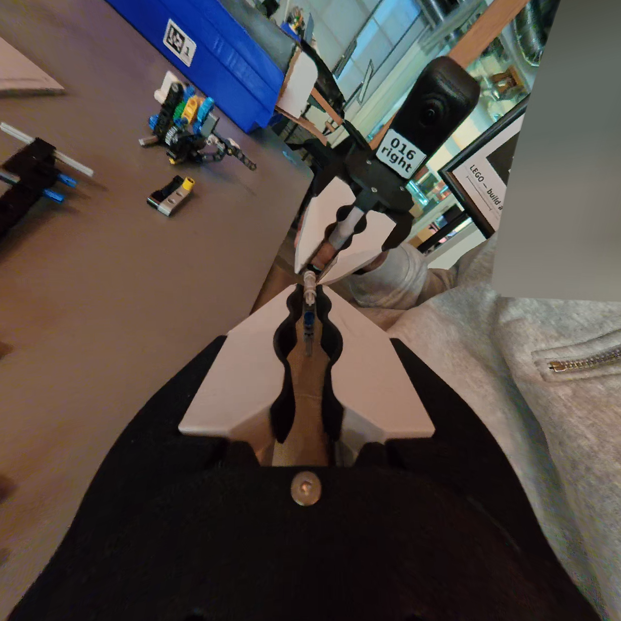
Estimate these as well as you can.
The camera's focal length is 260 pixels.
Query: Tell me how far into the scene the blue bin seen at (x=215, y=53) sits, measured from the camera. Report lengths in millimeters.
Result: 375 millimeters
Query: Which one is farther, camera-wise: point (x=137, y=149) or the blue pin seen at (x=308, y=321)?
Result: Point (x=137, y=149)
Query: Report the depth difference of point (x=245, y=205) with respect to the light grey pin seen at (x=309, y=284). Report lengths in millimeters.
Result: 151 millimeters
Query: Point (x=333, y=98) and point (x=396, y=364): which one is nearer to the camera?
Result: Point (x=396, y=364)
